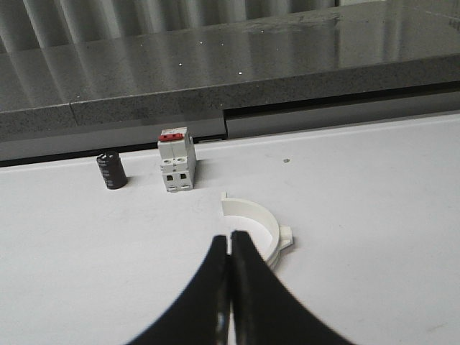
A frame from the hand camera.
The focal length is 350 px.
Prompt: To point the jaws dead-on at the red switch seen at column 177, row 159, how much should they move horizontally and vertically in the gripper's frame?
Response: 2.8 inches to the left, then 3.3 inches down

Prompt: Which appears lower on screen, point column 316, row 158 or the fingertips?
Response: the fingertips

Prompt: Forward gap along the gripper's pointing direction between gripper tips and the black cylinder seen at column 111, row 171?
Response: 13.8 inches

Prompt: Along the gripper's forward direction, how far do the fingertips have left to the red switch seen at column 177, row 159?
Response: 13.1 inches

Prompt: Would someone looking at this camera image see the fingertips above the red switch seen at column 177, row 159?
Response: no

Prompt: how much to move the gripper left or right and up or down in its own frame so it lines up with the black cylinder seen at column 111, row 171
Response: 6.4 inches to the left, then 4.3 inches down

